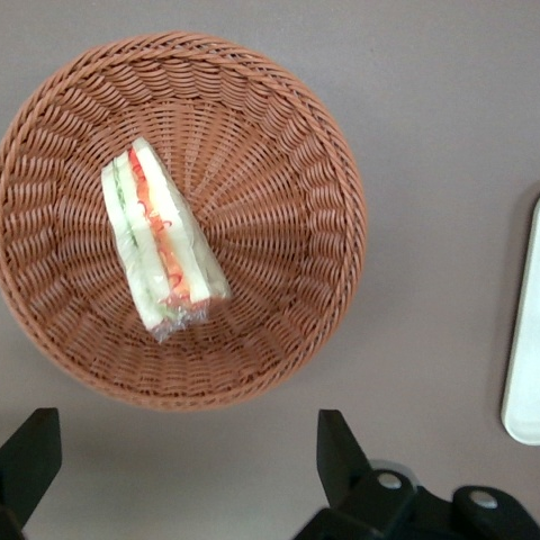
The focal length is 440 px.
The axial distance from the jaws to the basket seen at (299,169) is 216 millimeters.
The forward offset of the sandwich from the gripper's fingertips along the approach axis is 130 millimeters.
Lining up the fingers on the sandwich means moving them 30 millimeters to the left and 48 millimeters up.
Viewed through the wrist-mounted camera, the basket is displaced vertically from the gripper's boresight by 106 millimeters up.
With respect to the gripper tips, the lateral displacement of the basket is 75 millimeters to the right.
